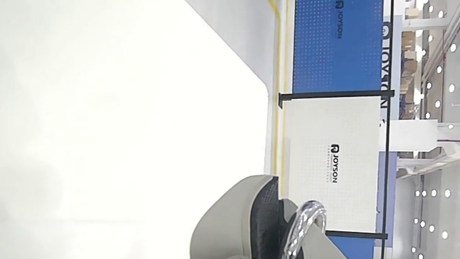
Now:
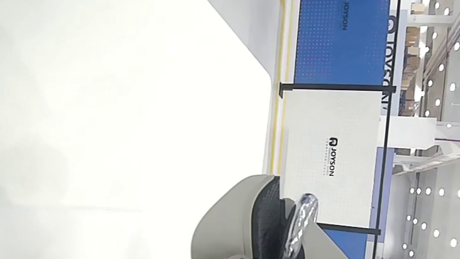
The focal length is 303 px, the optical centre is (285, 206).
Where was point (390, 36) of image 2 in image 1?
[385, 42]
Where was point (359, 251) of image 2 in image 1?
[367, 256]
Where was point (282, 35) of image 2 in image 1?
[278, 47]
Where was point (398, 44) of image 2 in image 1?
[394, 49]
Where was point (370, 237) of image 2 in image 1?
[377, 242]
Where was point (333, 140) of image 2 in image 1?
[335, 146]
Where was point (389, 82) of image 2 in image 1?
[387, 86]
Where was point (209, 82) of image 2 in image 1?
[204, 94]
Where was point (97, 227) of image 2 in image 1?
[97, 240]
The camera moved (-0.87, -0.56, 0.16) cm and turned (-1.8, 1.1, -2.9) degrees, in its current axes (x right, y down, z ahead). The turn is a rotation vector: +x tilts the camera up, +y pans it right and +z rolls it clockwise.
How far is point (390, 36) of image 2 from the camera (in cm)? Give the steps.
In image 1: (385, 42)
Lens distortion: small
With the camera's turn undone = (385, 42) rotated by (1.8, -1.1, 2.9) degrees = (389, 36)
Parallax in x = 389 - 390 = -1 px, too small to triangulate
Depth by eye ≈ 286.3 cm
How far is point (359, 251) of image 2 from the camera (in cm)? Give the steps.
In image 1: (367, 256)
Lens distortion: small
With the camera's turn undone = (367, 256) rotated by (1.8, -1.1, 2.9) degrees = (358, 250)
Parallax in x = 358 - 359 = -1 px, too small to triangulate
Depth by eye ≈ 310.0 cm
